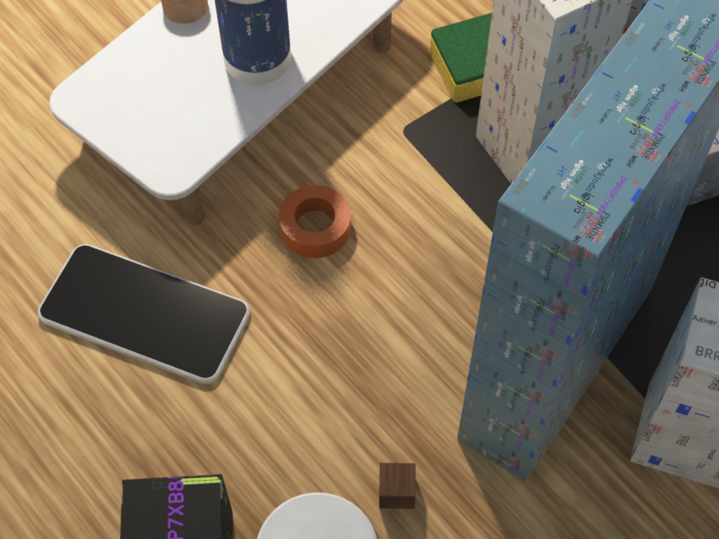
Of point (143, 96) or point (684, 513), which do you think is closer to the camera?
point (684, 513)

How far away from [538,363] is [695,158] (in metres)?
0.158

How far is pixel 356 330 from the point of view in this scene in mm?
947

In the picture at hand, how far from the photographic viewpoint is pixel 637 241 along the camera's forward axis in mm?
716

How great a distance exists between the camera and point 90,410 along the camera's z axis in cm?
91.5

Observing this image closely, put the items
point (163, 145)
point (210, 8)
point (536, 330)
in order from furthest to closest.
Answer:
point (210, 8) > point (163, 145) > point (536, 330)

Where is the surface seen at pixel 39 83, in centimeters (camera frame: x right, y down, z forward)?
(-27.2, -15.9, 106.4)

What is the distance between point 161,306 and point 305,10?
27.0 centimetres

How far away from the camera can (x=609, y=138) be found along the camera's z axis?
64.3 cm

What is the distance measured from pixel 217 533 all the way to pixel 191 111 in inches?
13.40

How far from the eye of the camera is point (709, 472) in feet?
2.842

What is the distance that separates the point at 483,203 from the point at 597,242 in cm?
39.2

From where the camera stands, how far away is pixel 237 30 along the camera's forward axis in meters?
0.924

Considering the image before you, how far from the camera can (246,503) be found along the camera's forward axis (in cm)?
88.0

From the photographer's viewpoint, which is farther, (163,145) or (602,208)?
(163,145)

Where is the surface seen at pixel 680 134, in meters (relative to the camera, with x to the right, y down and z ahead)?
(0.166, -0.070, 0.644)

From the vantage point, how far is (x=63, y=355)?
0.937m
